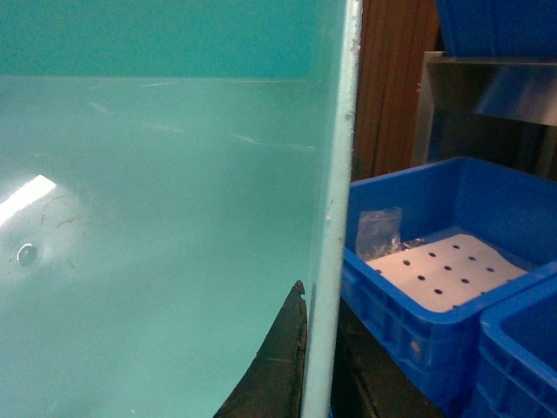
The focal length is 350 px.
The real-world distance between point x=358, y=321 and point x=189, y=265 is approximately 4.1 inches.
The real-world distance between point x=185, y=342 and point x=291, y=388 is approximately 4.1 inches.
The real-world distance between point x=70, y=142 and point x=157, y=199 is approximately 2.3 inches.
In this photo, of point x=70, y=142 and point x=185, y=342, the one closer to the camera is point x=185, y=342.
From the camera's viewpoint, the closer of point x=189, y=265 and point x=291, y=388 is point x=291, y=388.
